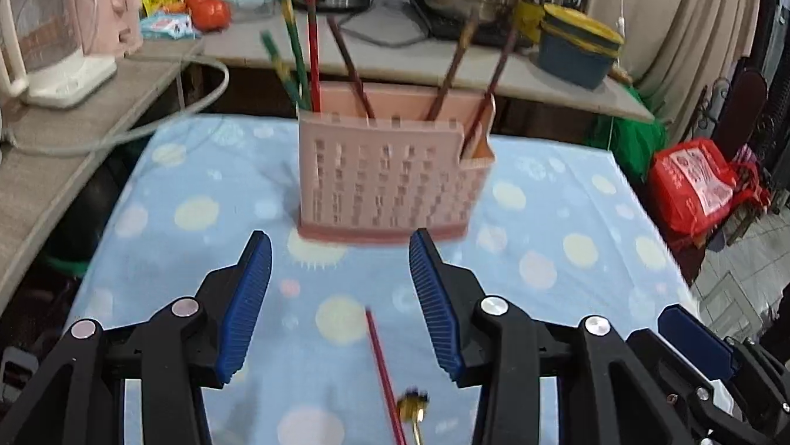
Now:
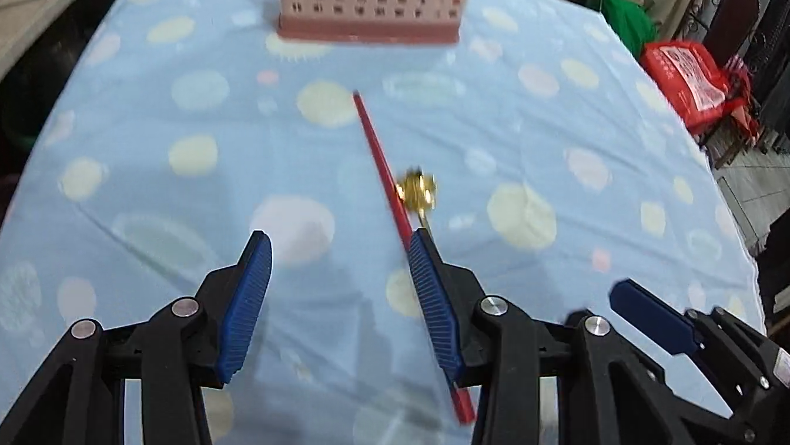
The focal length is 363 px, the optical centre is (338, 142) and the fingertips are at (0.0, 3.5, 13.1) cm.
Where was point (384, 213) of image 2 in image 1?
[385, 423]
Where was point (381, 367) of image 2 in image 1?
out of view
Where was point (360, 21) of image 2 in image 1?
[375, 229]
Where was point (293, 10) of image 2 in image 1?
[313, 219]
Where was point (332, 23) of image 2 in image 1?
[350, 230]
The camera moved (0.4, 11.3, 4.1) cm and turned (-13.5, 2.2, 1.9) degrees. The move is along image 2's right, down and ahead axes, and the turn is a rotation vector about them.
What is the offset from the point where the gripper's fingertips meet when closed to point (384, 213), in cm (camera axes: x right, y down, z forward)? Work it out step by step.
Same point in image 1: (385, 423)
Lens distortion: too large to triangulate
Depth ≈ 21.8 cm
Right of the camera = (x − centre x) × depth ÷ focal length = (384 − 338) × 21.8 ÷ 363 = 2.8 cm
Down from the camera = (y − centre y) × depth ÷ focal length = (213 − 142) × 21.8 ÷ 363 = 4.3 cm
From the fingertips = (right, down, depth) − fingertips = (2.8, 4.3, 21.8) − (0.0, 3.5, 13.1) = (2.8, 0.8, 8.7) cm
Between the fingers? no
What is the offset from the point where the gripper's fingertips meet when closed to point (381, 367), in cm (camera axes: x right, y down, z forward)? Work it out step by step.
Same point in image 1: out of view, so can't triangulate
Depth ≈ 15.6 cm
Right of the camera ≈ 2.2 cm
Down from the camera ≈ 11.3 cm
From the fingertips = (right, down, depth) − fingertips = (2.2, 11.3, 15.6) − (0.0, 3.5, 13.1) = (2.2, 7.8, 2.5) cm
Between the fingers? no
